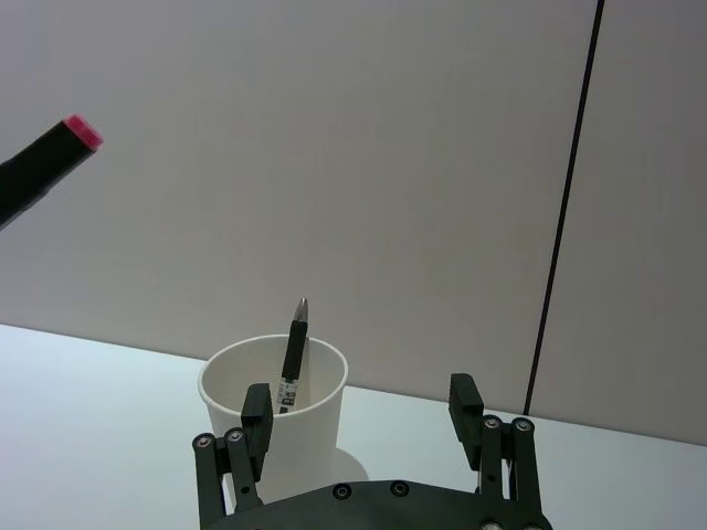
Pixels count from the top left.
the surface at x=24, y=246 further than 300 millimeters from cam Yep.
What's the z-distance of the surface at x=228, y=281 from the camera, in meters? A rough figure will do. About 0.43 meters.
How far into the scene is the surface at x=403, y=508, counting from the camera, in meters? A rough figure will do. I'd say 0.10 meters.
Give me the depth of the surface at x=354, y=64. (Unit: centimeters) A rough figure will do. I'd estimate 33 centimeters.
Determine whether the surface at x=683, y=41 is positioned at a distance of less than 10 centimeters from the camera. Nope.
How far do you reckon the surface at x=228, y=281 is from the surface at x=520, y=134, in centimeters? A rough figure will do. I get 29 centimeters.
